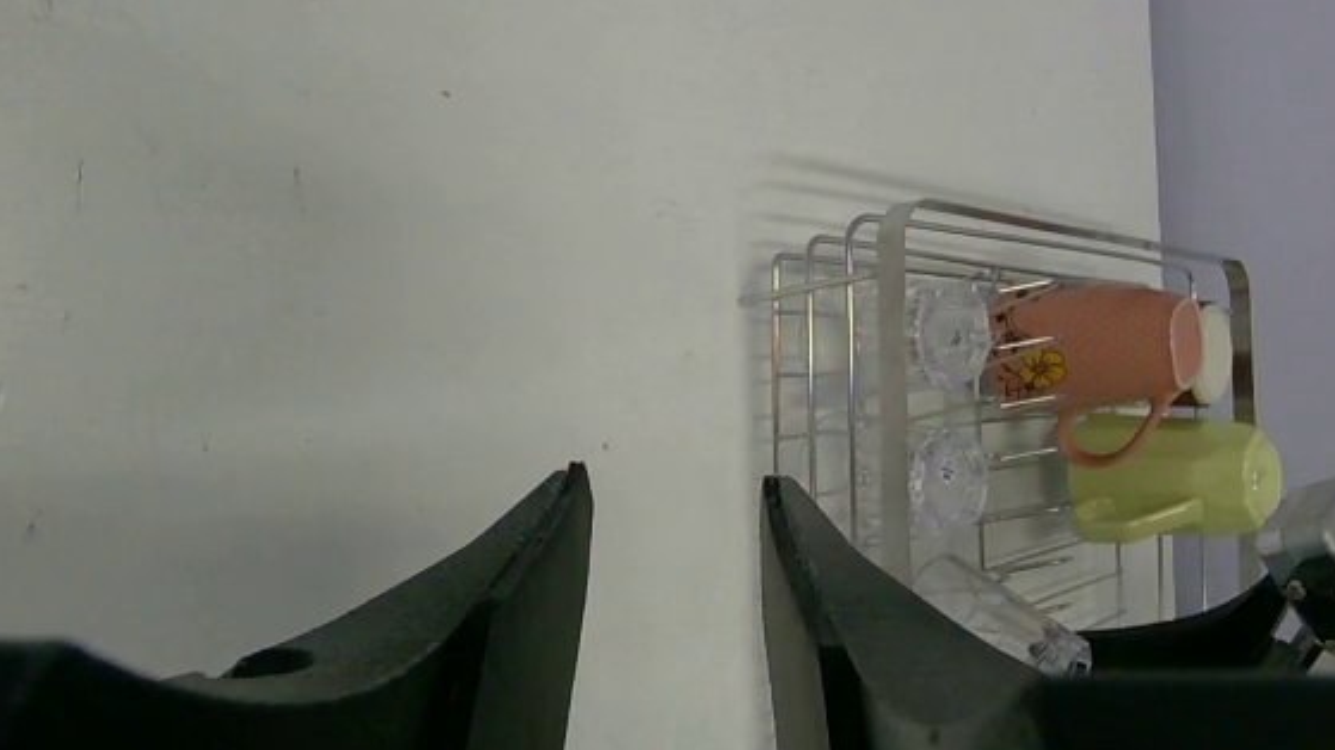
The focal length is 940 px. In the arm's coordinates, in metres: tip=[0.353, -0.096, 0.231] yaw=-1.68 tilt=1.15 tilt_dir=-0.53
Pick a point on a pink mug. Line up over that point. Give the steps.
Pink mug: pixel (1104, 345)
Going straight down, the gripper lands at: (250, 478)
Offset right in the image ≈ 0.409 m
Offset up in the image ≈ 0.079 m
Image right, in the arm's axes = (cos(yaw), sin(yaw)) = (cos(-1.68), sin(-1.68)) = (-0.109, -0.994)
Image up, in the arm's axes = (-sin(yaw), cos(yaw)) = (0.994, -0.109)
Move = offset right × image right + offset up × image up = 0.409 × (-0.109, -0.994) + 0.079 × (0.994, -0.109) = (0.034, -0.415) m
New position = tip + move = (0.353, -0.096) + (0.034, -0.415) = (0.387, -0.511) m
Distance to move = √(0.034² + (-0.415)²) = 0.416 m
Lined up already (within 0.02 m)? 0.416 ≥ 0.02, so no
